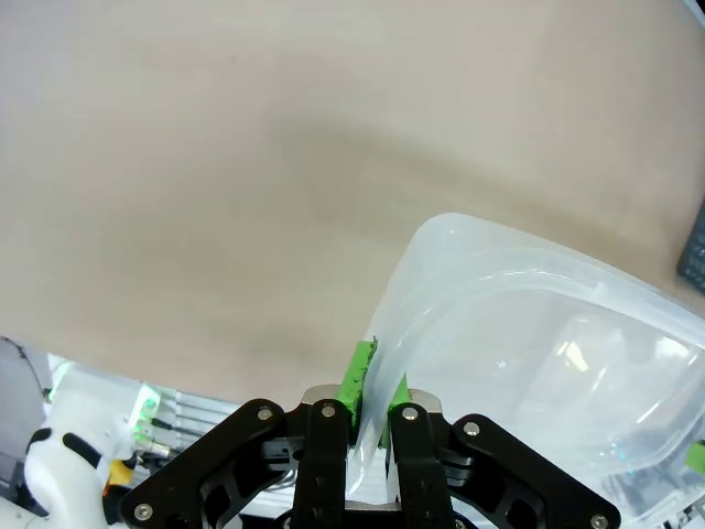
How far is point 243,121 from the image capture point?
0.297m

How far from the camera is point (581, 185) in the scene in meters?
0.348

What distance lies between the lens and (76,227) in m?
0.314

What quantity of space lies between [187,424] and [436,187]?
55.0cm

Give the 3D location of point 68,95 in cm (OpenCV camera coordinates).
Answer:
(-24.8, -15.3, 26.2)

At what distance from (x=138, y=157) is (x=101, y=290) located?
142mm

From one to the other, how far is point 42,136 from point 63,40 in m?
0.090

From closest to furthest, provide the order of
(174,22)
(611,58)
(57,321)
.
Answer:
(174,22)
(611,58)
(57,321)

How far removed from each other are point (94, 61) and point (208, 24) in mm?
107

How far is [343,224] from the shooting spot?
34.2 cm

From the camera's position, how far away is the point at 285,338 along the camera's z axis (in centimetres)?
38.7

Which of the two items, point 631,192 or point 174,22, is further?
point 631,192

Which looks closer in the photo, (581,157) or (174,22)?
(174,22)

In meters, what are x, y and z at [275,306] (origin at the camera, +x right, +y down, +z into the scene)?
(-0.072, 0.034, 0.370)

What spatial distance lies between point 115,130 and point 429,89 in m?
0.266

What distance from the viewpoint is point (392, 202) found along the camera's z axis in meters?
0.338

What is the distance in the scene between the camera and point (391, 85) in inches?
11.66

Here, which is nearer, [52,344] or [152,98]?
[152,98]

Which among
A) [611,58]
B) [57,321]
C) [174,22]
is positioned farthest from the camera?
[57,321]

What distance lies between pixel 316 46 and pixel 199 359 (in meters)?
0.317

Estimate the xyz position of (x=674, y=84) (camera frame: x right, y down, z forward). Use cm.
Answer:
(36.2, -20.9, 30.5)

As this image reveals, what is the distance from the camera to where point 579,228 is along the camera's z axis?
0.368m

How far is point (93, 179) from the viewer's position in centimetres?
29.8
